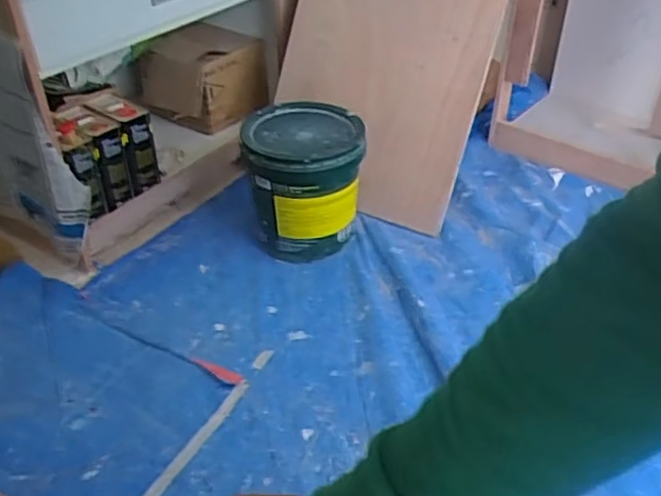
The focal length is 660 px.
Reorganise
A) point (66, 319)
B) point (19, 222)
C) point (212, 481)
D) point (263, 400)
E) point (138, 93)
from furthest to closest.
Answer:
point (138, 93) → point (19, 222) → point (66, 319) → point (263, 400) → point (212, 481)

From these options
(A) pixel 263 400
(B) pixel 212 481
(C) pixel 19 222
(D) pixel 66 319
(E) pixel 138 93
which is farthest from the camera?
(E) pixel 138 93

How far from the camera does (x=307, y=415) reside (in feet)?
4.29

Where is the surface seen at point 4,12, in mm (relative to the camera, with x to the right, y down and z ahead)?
(-601, -434, 1241)

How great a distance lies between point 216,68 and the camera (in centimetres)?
202.6

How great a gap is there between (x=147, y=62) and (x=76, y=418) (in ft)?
3.71

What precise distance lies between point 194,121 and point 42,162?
68.7 cm

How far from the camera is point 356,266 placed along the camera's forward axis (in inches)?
64.84

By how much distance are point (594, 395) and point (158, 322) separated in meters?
1.34

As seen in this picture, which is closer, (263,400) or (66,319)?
(263,400)

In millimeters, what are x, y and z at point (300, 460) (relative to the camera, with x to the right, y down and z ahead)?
(-54, 391, 1218)

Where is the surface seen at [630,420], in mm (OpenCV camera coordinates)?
(141, 81, 305)

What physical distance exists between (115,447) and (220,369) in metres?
0.26

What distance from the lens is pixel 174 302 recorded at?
62.23 inches

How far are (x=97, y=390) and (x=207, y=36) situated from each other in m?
1.18

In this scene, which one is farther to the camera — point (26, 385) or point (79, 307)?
point (79, 307)

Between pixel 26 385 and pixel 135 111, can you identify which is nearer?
pixel 26 385

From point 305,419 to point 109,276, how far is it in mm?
689

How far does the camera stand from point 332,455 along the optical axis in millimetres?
1233

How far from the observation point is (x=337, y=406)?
1318 mm

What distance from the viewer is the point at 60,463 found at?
4.081ft

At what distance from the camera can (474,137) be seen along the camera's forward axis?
2.03m

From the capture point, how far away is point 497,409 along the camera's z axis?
1.060ft
